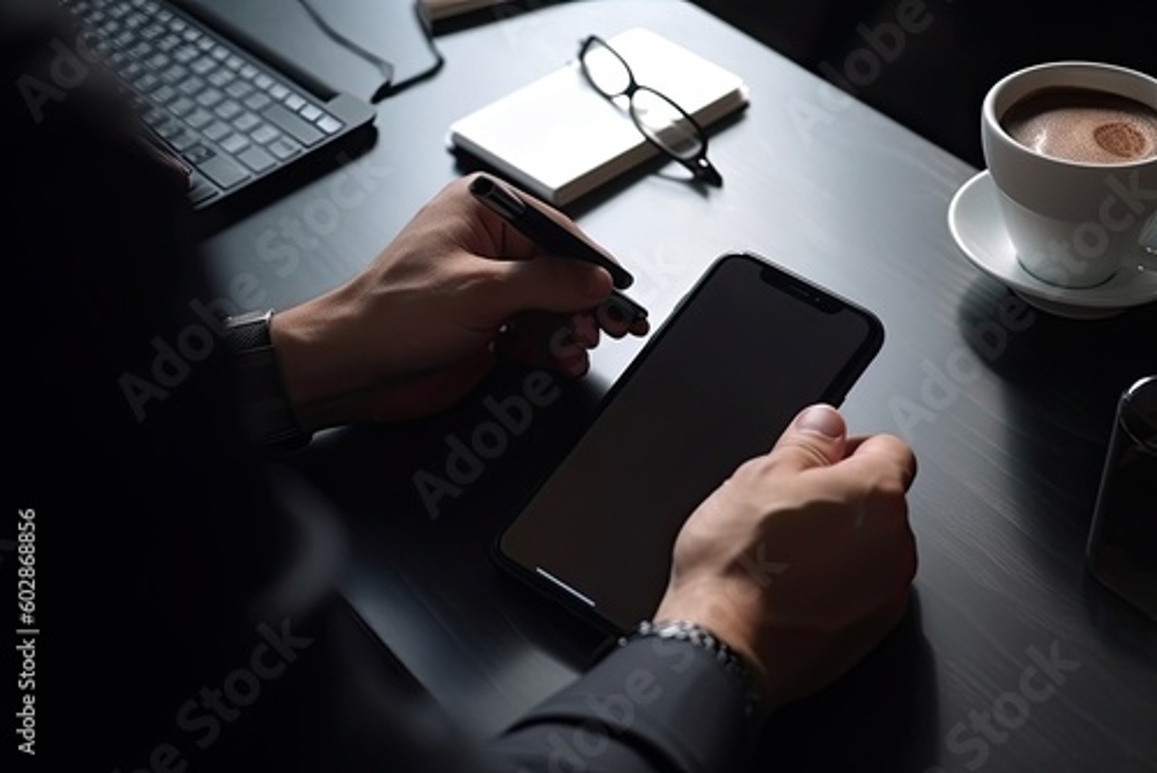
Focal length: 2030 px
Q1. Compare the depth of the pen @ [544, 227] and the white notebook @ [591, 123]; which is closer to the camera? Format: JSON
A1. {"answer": "pen"}

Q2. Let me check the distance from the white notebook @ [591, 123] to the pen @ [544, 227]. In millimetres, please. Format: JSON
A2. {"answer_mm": 143}

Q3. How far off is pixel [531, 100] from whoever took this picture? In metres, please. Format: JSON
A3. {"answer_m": 0.974}

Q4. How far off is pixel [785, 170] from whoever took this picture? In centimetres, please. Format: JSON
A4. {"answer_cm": 94.4}

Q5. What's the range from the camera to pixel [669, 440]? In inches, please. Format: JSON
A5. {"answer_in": 31.6}

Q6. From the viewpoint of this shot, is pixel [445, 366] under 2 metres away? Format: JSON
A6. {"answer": true}

